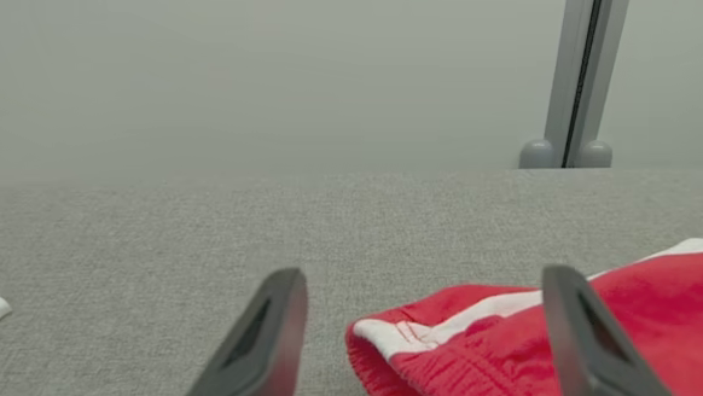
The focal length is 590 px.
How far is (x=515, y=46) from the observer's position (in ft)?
2.110

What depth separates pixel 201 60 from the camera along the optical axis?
66.9 cm

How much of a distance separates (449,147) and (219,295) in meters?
0.489

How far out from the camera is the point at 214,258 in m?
0.292

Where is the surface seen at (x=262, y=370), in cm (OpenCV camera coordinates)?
(-1.2, 2.4, 8.3)

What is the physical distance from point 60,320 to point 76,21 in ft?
1.584

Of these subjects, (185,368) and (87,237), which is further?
(87,237)

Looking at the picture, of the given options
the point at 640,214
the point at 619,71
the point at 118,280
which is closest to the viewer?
the point at 118,280

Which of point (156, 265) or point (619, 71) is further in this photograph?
point (619, 71)

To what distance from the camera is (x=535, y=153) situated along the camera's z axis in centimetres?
69.6

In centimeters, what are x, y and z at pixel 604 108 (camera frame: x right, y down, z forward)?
(30.0, -10.9, 67.5)

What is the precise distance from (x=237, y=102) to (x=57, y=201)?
34.5cm

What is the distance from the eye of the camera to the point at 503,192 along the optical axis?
0.346m

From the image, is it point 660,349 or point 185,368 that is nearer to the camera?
point 660,349

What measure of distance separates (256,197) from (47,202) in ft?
0.393

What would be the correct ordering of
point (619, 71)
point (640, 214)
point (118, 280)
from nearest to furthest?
point (118, 280), point (640, 214), point (619, 71)

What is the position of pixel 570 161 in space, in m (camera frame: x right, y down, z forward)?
(0.281, -0.049, 0.734)

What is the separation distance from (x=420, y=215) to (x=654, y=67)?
1.547 feet

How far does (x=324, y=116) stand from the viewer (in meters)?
0.695

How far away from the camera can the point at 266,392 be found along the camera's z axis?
3.24 inches

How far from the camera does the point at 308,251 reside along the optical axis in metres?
0.292

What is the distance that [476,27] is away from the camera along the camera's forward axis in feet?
2.081

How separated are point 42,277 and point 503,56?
0.512 metres
